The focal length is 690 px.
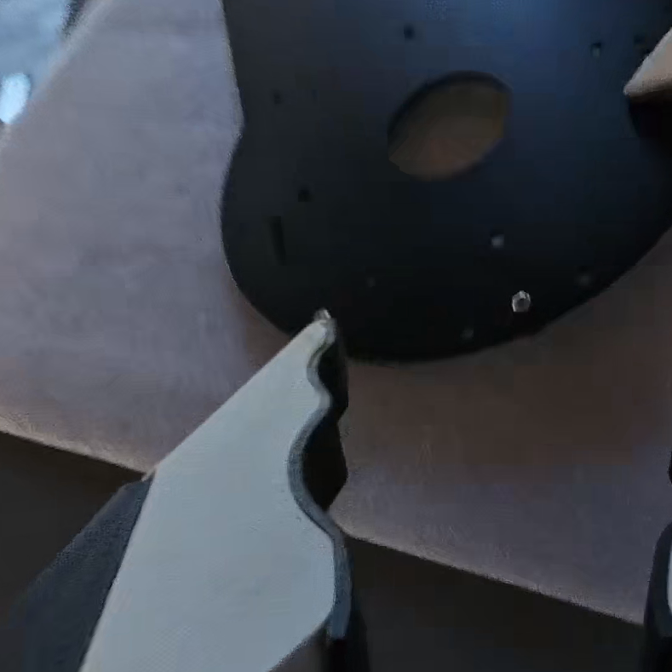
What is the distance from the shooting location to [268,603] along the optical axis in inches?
3.03

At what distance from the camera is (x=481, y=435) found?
0.17 meters

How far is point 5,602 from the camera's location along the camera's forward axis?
215 mm

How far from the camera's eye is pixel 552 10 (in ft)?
0.74

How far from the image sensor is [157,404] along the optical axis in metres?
0.22

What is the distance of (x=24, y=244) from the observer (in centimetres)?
28.6

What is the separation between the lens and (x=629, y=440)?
152mm
